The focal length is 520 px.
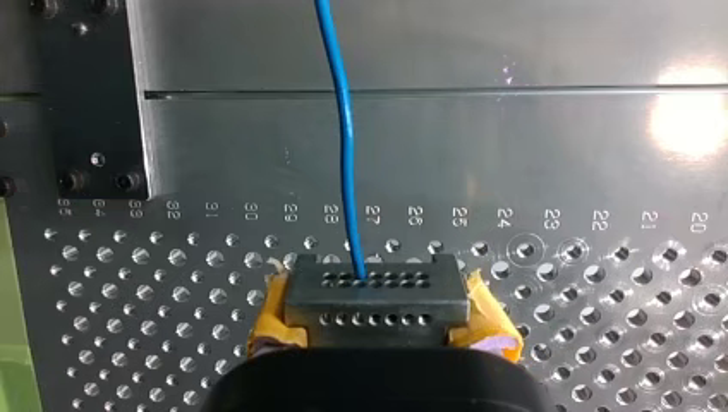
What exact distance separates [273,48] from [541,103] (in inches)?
4.66

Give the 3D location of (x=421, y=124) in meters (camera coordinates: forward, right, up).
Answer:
(0.228, 0.024, 0.042)

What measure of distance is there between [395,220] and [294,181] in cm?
5.1

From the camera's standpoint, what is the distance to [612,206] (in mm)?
224

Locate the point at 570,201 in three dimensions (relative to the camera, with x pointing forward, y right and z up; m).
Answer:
(0.226, 0.089, 0.008)

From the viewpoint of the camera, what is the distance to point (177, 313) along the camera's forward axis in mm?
271

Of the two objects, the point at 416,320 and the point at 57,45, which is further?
the point at 57,45

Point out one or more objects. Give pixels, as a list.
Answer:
- blue cable (344, 155)

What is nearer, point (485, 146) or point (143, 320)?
point (485, 146)

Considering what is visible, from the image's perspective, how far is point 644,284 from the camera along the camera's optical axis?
0.230 meters

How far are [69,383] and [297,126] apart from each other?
0.200 metres

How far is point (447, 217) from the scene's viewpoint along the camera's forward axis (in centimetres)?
23.6

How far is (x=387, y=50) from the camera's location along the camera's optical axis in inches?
8.75

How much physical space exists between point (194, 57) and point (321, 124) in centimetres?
6.6

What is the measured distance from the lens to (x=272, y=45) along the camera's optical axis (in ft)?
0.753

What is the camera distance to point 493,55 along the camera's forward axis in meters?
0.216

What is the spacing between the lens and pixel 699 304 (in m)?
0.229
